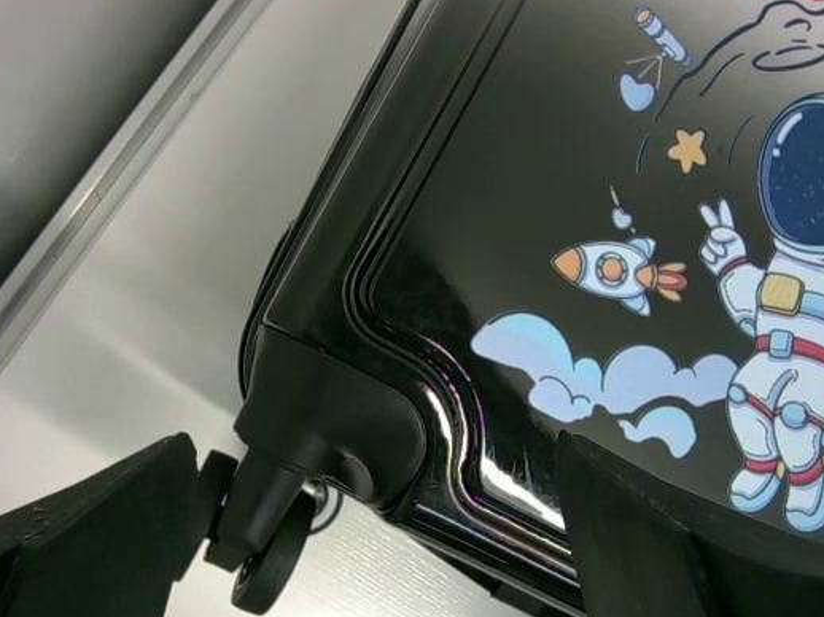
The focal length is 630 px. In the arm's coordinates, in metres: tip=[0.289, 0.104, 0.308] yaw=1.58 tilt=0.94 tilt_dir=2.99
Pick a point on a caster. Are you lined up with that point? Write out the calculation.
Caster: at (264, 573)
Going straight down, the gripper lands at: (336, 432)
Offset right in the picture ≈ -0.024 m
Offset up in the picture ≈ -0.056 m
Picture right, in the arm's axes = (cos(yaw), sin(yaw)) = (cos(1.58), sin(1.58)) = (-0.009, 1.000)
Picture up, in the arm's axes = (-sin(yaw), cos(yaw)) = (-1.000, -0.009)
Move = offset right · picture right + offset up · picture up = -0.024 · (-0.009, 1.000) + (-0.056) · (-1.000, -0.009) = (0.056, -0.023) m
New position = tip + move = (0.289, 0.104) + (0.056, -0.023) = (0.345, 0.081) m
Distance to move = √(0.056² + (-0.023)²) = 0.061 m
Lined up (within 0.02 m)? 0.061 ≥ 0.02, so no
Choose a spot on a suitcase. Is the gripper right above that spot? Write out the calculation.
Suitcase: at (583, 280)
Going straight down, the gripper lands at: (336, 432)
Offset right in the picture ≈ 0.093 m
Offset up in the picture ≈ 0.055 m
Picture right, in the arm's axes = (cos(yaw), sin(yaw)) = (cos(1.58), sin(1.58)) = (-0.009, 1.000)
Picture up, in the arm's axes = (-sin(yaw), cos(yaw)) = (-1.000, -0.009)
Move = offset right · picture right + offset up · picture up = 0.093 · (-0.009, 1.000) + 0.055 · (-1.000, -0.009) = (-0.056, 0.093) m
New position = tip + move = (0.289, 0.104) + (-0.056, 0.093) = (0.233, 0.197) m
Distance to move = √((-0.056)² + 0.093²) = 0.109 m
Lined up (within 0.02 m)? 0.109 ≥ 0.02, so no
